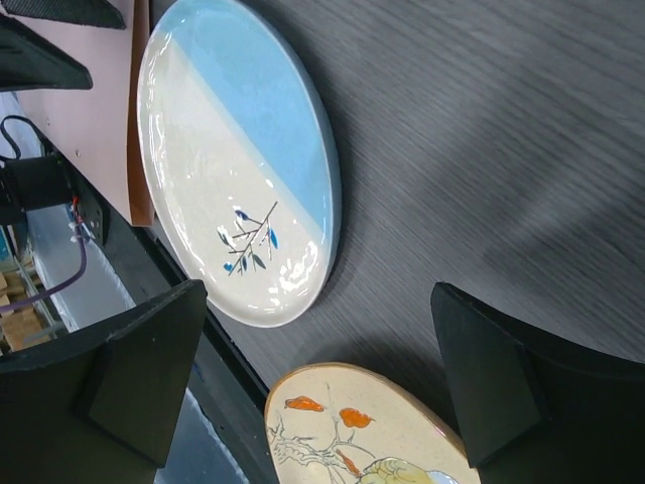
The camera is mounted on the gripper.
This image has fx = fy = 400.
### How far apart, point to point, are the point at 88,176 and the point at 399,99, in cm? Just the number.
35.5

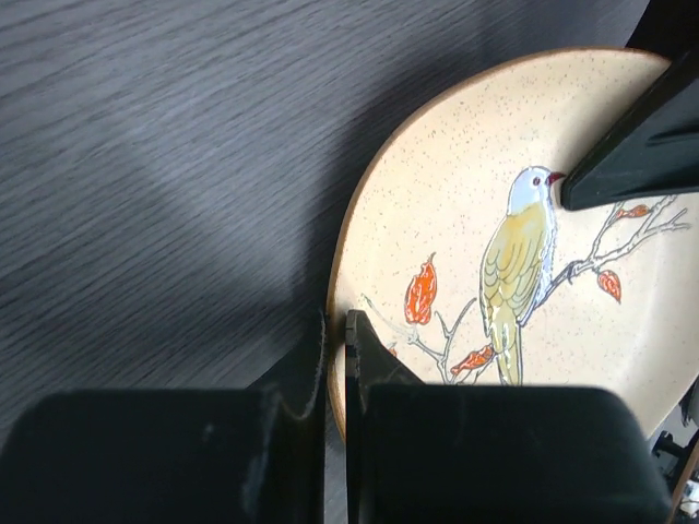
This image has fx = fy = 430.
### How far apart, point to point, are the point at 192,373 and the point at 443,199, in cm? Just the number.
10.2

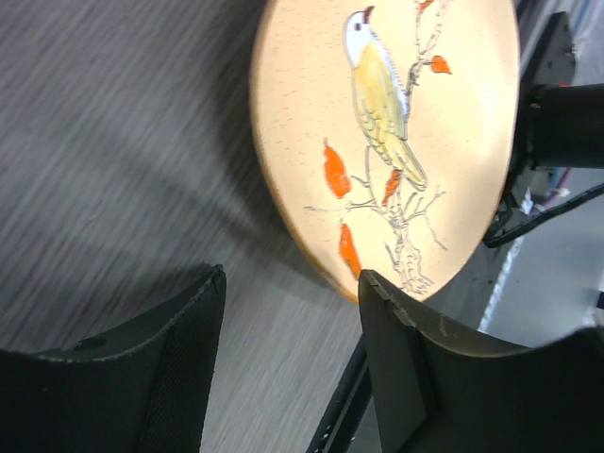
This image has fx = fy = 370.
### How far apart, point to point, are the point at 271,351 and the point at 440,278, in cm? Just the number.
11.2

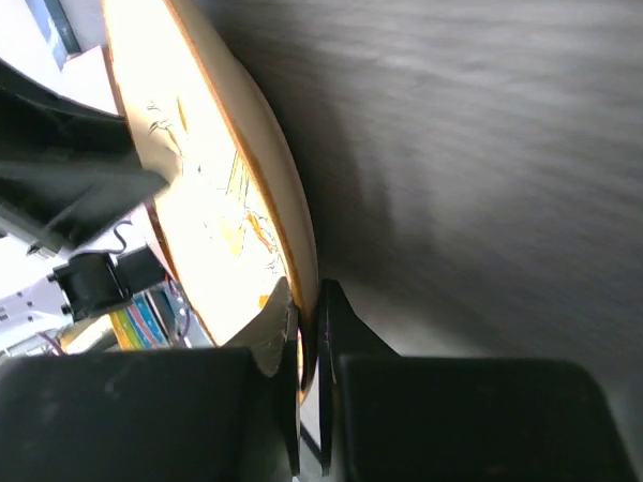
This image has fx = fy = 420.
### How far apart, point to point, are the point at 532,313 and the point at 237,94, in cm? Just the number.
8.8

